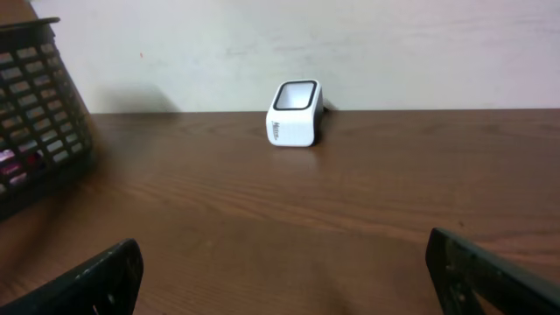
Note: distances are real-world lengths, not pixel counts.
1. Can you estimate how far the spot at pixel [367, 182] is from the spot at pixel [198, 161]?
approximately 30.9 cm
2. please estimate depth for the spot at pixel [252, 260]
approximately 31.0 cm
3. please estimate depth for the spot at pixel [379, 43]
approximately 52.5 cm
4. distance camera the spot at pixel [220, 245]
approximately 33.8 cm
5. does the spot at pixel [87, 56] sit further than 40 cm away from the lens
yes
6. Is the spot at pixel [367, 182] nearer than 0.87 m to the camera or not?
yes
